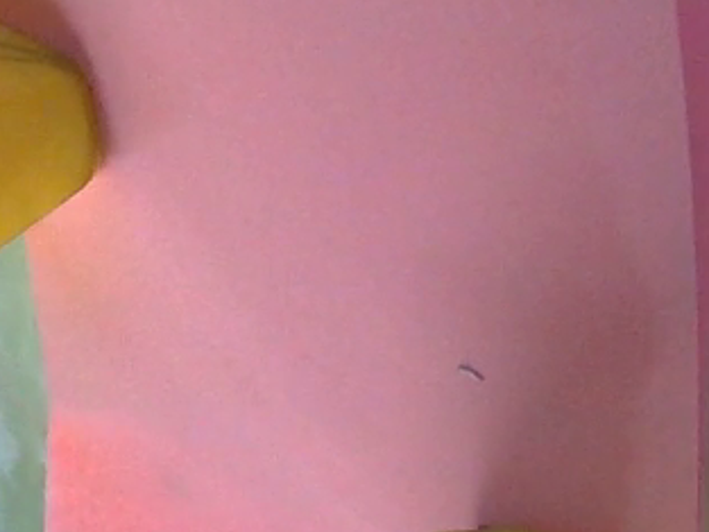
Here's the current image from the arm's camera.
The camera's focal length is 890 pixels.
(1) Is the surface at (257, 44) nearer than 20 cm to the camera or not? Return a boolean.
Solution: True
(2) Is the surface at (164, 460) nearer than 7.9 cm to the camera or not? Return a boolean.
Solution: False
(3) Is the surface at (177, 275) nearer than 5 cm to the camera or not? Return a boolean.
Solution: False
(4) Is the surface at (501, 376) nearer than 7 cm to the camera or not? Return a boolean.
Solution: False
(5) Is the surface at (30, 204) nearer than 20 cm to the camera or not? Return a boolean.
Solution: True
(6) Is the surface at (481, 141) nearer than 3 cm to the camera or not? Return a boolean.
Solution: False
